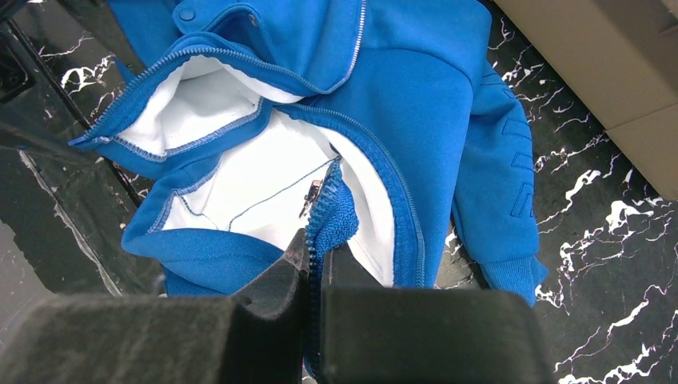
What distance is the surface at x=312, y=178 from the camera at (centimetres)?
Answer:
around 36.3 centimetres
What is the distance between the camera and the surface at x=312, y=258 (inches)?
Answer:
around 4.4 inches
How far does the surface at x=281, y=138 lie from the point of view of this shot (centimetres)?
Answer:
around 37.3 centimetres
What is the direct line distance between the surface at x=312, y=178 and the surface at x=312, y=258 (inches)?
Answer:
around 10.1 inches
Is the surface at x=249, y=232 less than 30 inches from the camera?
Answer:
yes
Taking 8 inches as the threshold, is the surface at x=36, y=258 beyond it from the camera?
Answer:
yes
